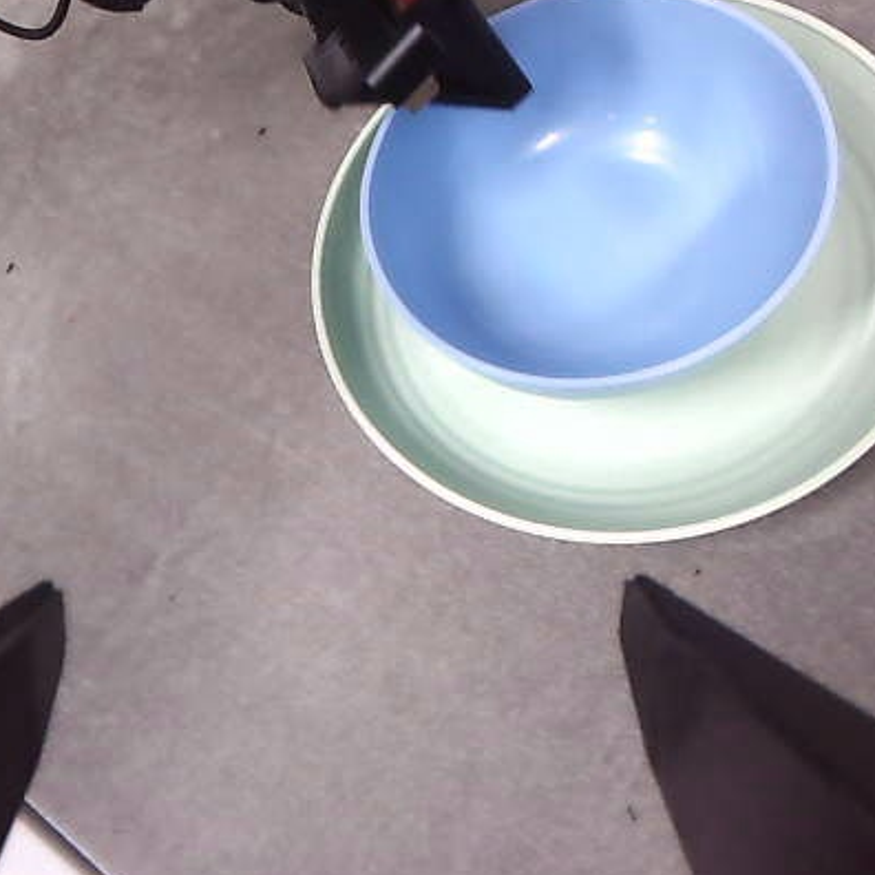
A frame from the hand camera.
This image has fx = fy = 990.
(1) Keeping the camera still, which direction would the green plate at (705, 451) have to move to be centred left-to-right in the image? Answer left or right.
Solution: Left.
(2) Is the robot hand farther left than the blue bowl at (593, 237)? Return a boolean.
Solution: True
